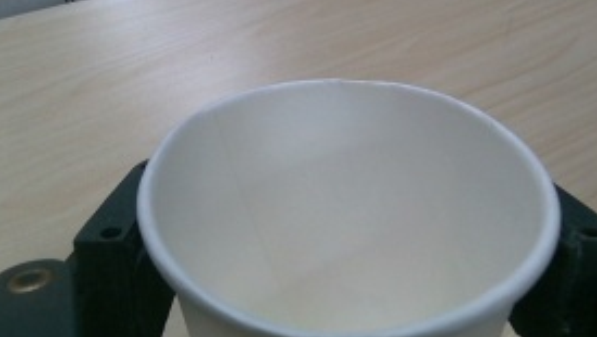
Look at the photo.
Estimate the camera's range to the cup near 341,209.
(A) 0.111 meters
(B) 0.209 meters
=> A
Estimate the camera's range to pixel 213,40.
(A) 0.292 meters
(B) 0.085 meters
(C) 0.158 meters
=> A
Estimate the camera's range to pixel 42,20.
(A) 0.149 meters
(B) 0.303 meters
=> B
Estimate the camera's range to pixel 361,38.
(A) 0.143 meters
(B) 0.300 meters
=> B
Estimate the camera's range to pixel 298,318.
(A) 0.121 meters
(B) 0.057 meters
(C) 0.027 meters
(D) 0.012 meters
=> A
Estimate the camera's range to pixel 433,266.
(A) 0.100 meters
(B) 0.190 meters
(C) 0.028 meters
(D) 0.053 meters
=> A
